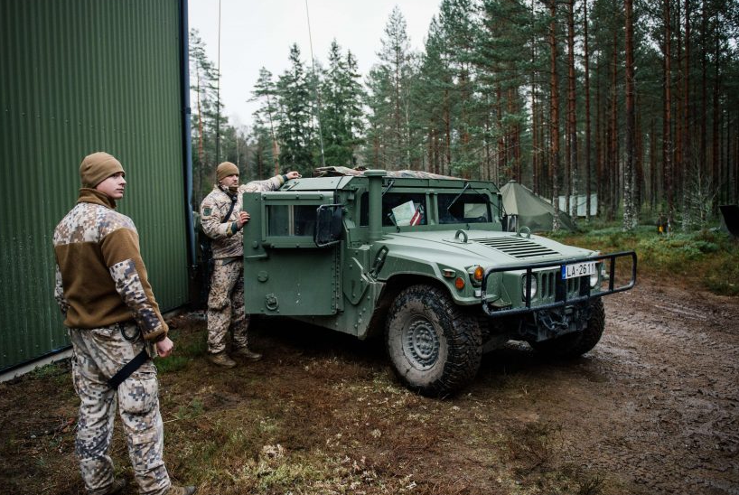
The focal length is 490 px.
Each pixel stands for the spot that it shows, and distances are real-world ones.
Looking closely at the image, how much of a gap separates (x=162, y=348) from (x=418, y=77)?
26.8 meters

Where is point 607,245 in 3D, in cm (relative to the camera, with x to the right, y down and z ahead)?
(655, -6, 1358)

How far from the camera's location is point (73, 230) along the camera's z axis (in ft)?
7.87

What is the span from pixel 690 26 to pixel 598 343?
17.7 metres

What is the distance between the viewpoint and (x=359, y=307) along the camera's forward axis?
4581 millimetres

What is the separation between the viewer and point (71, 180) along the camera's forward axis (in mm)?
5163

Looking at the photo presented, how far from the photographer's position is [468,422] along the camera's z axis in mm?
3606

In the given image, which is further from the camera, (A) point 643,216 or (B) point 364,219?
(A) point 643,216

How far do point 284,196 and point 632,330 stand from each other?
4.76 meters

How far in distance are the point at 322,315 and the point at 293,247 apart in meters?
0.75

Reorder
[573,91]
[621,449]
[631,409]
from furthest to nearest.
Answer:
[573,91], [631,409], [621,449]

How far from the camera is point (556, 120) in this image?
52.0 ft

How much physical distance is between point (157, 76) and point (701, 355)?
7.67 metres

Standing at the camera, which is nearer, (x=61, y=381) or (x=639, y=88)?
(x=61, y=381)

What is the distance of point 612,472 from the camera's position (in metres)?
2.97

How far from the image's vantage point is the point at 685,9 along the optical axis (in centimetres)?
1756

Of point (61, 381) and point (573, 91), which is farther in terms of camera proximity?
point (573, 91)

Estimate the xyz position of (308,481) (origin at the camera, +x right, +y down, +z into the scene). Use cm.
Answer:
(-36, 137, 280)

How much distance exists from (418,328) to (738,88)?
27554mm

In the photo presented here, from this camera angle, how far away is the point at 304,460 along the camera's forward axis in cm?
304

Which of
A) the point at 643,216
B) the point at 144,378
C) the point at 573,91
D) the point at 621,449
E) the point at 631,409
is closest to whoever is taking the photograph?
the point at 144,378

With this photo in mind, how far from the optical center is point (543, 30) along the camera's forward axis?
640 inches

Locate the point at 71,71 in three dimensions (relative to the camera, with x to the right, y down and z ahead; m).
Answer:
(-3.22, -1.90, 5.23)
